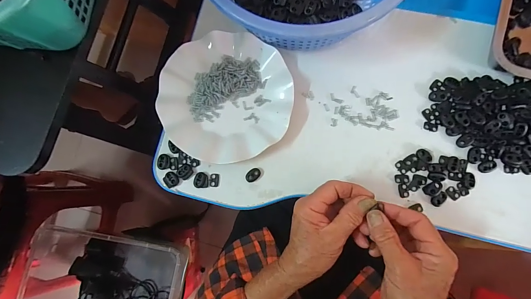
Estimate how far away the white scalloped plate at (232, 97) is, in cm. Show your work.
Edge pixels: (157, 97), (294, 97)
Actual span ≈ 19.1 cm
Apparent span = 294 - 157 = 137 px
Focal length ≈ 280 px
Distance = focal length · actual span / apparent span = 280 · 19.1 / 137 = 39.0 cm
